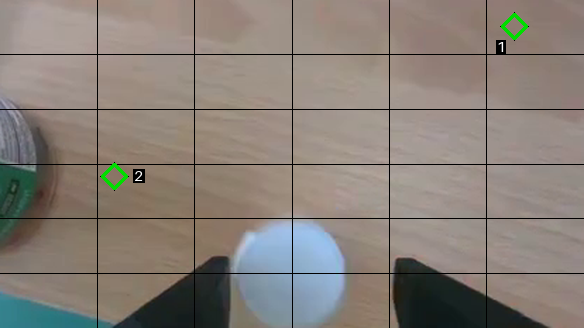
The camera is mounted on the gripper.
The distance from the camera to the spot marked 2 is 171 mm.
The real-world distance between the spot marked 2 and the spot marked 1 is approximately 163 mm.
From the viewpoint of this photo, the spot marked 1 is 181 mm away.
